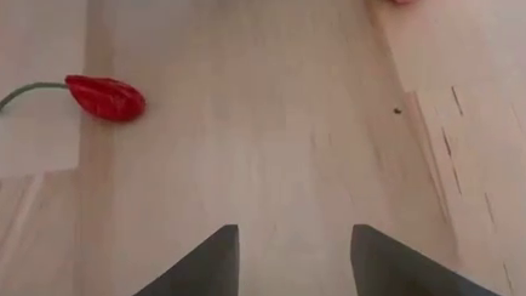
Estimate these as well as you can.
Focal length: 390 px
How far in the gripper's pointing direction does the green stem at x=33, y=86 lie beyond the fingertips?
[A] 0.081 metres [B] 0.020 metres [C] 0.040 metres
[A]
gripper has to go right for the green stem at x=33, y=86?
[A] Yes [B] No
[B]
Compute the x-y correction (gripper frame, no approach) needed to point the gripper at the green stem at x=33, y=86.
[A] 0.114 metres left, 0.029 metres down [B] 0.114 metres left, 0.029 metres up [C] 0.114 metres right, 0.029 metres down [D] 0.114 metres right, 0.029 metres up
[B]
